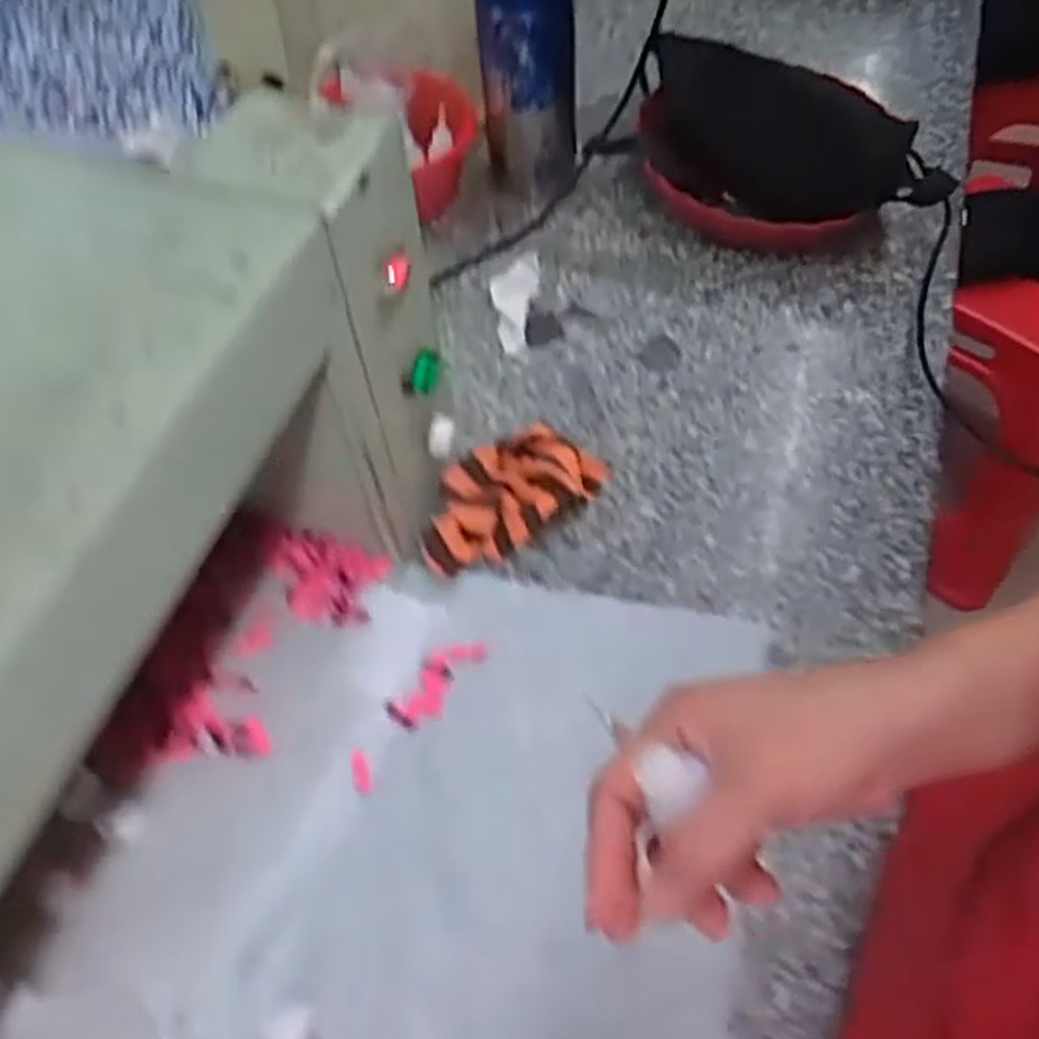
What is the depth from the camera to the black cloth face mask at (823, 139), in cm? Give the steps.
Opposite edges: (651, 97), (953, 193)
True span across the line of sight ≈ 28.7 cm
Span in the image = √((953 - 651)² + (193 - 97)²) = 317 px
Focal length ≈ 950 px
Distance from the camera = focal length × true span / span in the image = 950 × 28.7 / 317 = 86.0 cm
